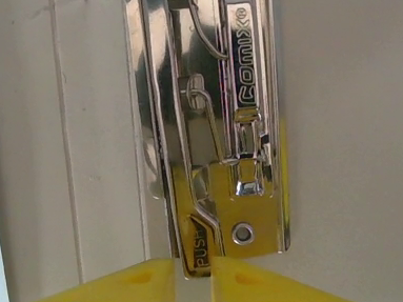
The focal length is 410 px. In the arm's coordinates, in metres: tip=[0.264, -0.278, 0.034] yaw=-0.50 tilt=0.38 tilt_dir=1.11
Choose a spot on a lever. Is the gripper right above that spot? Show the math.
Lever: at (239, 61)
Where the gripper would land: (192, 261)
Error right in the picture ~ 0.011 m
Error up in the picture ~ 0.049 m
Picture right, in the arm's axes = (cos(yaw), sin(yaw)) = (cos(-0.50), sin(-0.50)) = (0.878, -0.479)
Picture up, in the arm's axes = (-sin(yaw), cos(yaw)) = (0.479, 0.878)
Move = error right * picture right + error up * picture up = 0.011 * (0.878, -0.479) + 0.049 * (0.479, 0.878) = (0.033, 0.038) m
New position = tip + move = (0.264, -0.278) + (0.033, 0.038) = (0.297, -0.240) m
Length of the move = sqrt(0.033**2 + 0.038**2) = 0.050 m
Lined up (within 0.02 m)? 0.050 >= 0.02, so no
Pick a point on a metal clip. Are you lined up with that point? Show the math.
Metal clip: at (212, 82)
Where the gripper would land: (192, 261)
Error right in the picture ~ 0.005 m
Error up in the picture ~ 0.045 m
Picture right, in the arm's axes = (cos(yaw), sin(yaw)) = (cos(-0.50), sin(-0.50)) = (0.878, -0.479)
Picture up, in the arm's axes = (-sin(yaw), cos(yaw)) = (0.479, 0.878)
Move = error right * picture right + error up * picture up = 0.005 * (0.878, -0.479) + 0.045 * (0.479, 0.878) = (0.026, 0.037) m
New position = tip + move = (0.264, -0.278) + (0.026, 0.037) = (0.290, -0.241) m
Length of the move = sqrt(0.026**2 + 0.037**2) = 0.045 m
Lined up (within 0.02 m)? 0.045 >= 0.02, so no
